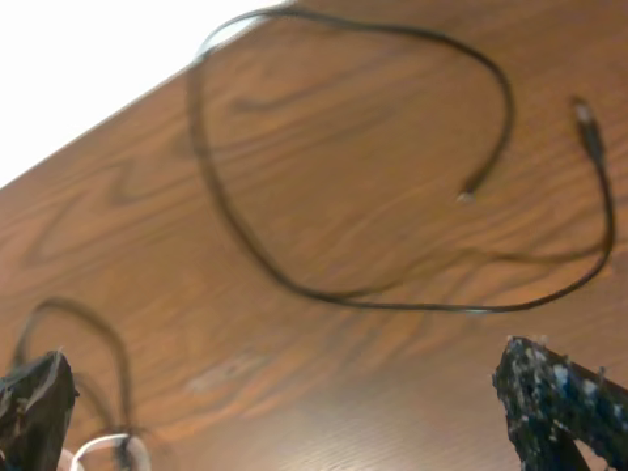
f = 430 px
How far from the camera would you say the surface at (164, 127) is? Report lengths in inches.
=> ~17.5 inches
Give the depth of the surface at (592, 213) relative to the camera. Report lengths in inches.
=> ~13.6 inches
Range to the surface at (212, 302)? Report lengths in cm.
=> ~40.8 centimeters
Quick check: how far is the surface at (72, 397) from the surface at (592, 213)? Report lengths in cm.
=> ~37.2 centimeters
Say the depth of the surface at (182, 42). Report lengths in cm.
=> ~41.3 centimeters
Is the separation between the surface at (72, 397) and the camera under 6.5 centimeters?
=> no
